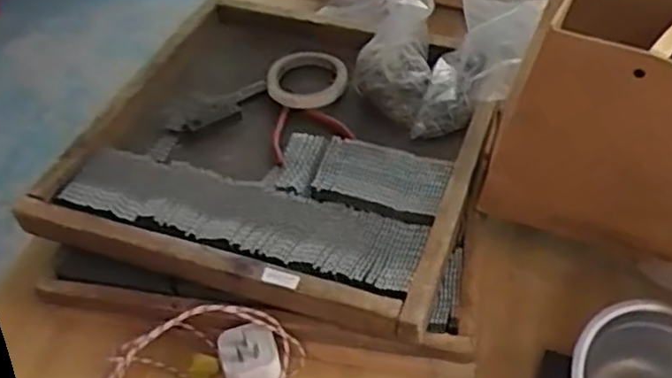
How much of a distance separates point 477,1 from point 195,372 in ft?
1.755

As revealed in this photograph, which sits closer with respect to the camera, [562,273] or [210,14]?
[562,273]

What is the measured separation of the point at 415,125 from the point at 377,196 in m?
0.124

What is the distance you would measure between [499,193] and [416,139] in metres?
0.139

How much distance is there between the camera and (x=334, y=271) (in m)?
0.608

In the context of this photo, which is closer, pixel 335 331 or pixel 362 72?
pixel 335 331

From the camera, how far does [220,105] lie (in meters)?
0.804

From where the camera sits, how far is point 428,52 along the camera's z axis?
32.33 inches

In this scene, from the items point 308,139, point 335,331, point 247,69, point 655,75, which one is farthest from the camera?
point 247,69

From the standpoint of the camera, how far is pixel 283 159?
0.726 metres

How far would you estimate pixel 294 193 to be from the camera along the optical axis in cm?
68.8

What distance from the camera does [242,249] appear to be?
0.630 m

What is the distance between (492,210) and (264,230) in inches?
8.71

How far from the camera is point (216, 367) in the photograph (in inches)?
24.87

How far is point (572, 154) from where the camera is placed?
55.0cm

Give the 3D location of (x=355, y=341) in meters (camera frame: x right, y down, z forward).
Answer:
(0.017, 0.132, 0.610)

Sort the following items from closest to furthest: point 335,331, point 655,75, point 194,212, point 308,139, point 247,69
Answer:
point 655,75
point 335,331
point 194,212
point 308,139
point 247,69

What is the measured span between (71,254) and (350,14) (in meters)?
0.494

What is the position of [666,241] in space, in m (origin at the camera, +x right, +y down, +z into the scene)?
(0.295, 0.047, 0.621)

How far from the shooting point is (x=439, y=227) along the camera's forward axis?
24.85 inches

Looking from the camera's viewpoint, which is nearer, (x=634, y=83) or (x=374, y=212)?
(x=634, y=83)

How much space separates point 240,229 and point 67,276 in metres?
0.169

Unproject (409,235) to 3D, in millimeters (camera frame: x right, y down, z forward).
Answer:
(68, 42, 643)
